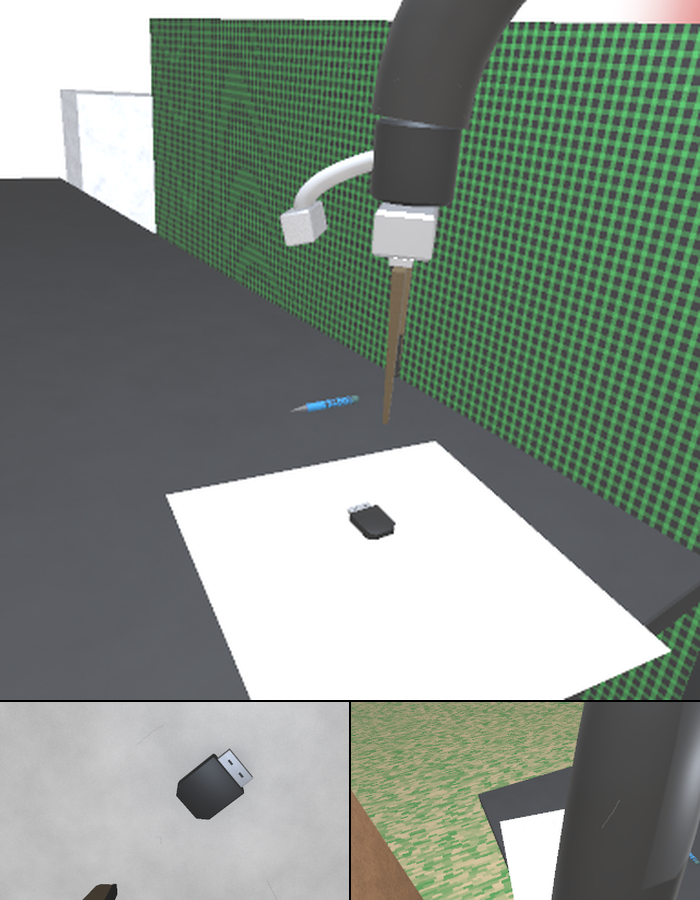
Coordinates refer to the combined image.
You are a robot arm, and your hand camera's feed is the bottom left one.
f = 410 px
Operator: How far is point (302, 868) to the plug located at (213, 785)?
Robot: The distance is about 8 centimetres.
Operator: distance camera point (201, 844)
Robot: Approximately 26 centimetres.
Operator: I want to know how far the plug located at (213, 785) is from the camera.
Robot: Roughly 24 centimetres from the viewpoint.
Operator: Point (66, 766) from point (116, 837), distance?
Robot: Just about 6 centimetres.
